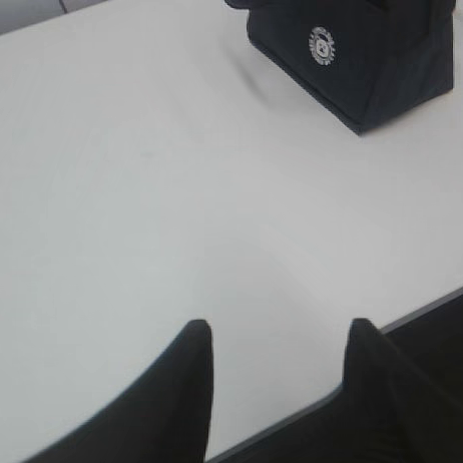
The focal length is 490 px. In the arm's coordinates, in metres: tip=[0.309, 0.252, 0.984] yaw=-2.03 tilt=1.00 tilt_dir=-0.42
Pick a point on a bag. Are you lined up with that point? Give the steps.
Bag: pixel (358, 55)
Where the gripper would land if lowered straight down: below the image
Error right in the image ≈ 0.066 m
Error up in the image ≈ 0.338 m
Image right, in the arm's axes = (cos(yaw), sin(yaw)) = (cos(-2.03), sin(-2.03)) = (-0.443, -0.896)
Image up, in the arm's axes = (-sin(yaw), cos(yaw)) = (0.896, -0.443)
Move = error right × image right + error up × image up = 0.066 × (-0.443, -0.896) + 0.338 × (0.896, -0.443) = (0.274, -0.209) m
New position = tip + move = (0.309, 0.252) + (0.274, -0.209) = (0.583, 0.043) m
Distance to move = √(0.274² + (-0.209)²) = 0.345 m
Lined up (within 0.02 m)? 0.345 ≥ 0.02, so no
